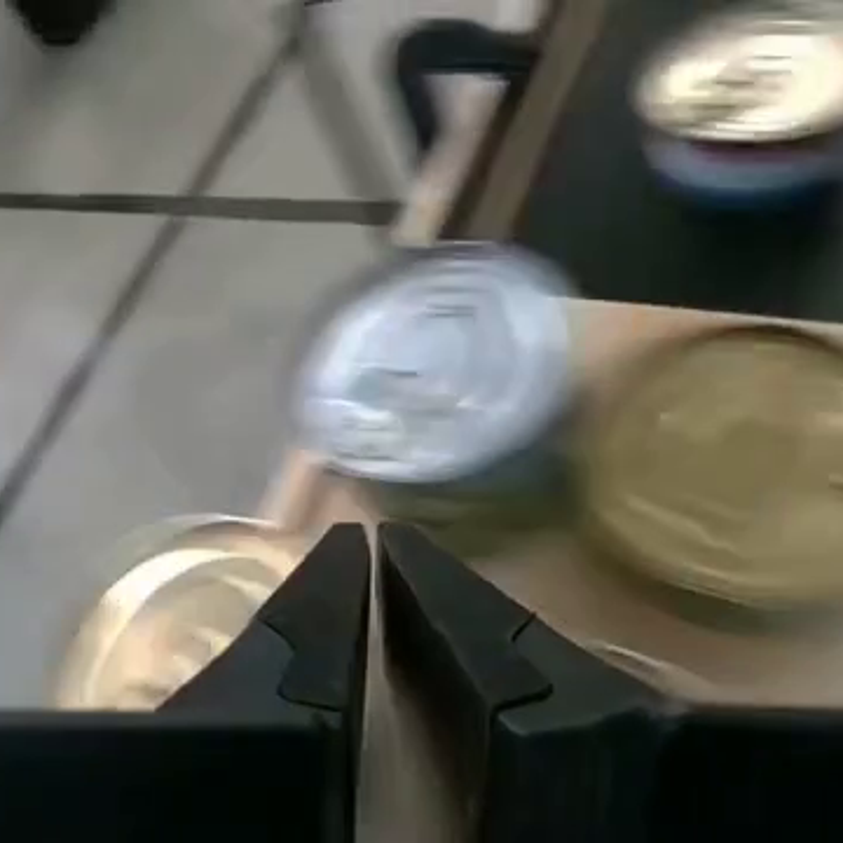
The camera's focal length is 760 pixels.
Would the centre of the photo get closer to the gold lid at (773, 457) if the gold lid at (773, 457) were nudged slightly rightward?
No
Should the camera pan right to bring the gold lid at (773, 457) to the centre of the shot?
Yes
